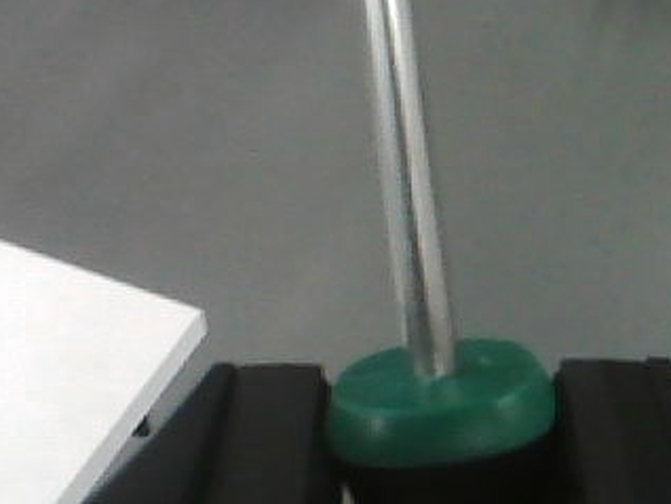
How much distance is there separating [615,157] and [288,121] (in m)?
0.590

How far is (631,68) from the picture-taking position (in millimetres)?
1945

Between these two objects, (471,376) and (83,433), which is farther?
(83,433)

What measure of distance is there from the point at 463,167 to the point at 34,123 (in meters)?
0.774

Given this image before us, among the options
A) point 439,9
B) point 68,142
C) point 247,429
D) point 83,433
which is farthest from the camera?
point 439,9

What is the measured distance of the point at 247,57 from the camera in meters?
2.028

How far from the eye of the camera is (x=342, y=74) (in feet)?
6.492

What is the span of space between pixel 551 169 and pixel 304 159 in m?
0.431

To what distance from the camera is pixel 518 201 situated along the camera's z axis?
172.1 cm

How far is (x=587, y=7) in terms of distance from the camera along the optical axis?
6.854 feet

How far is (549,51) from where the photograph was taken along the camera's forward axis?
1992mm

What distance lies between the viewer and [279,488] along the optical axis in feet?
0.310

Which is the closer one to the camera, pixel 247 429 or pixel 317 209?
pixel 247 429

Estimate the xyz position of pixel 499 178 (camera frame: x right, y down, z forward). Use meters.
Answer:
(0.279, -0.126, 1.758)

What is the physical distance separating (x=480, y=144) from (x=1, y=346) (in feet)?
4.309

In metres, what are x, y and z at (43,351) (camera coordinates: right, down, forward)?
(-0.160, 0.054, 0.603)

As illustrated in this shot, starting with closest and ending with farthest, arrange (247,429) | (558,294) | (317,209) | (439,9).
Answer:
(247,429) < (558,294) < (317,209) < (439,9)

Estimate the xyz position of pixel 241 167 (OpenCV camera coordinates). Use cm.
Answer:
(-16.1, -14.7, 182.2)

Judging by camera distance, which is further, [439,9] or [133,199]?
[439,9]

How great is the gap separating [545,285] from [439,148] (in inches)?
13.97

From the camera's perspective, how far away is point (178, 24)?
2115 millimetres

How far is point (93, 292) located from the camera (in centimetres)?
63.4
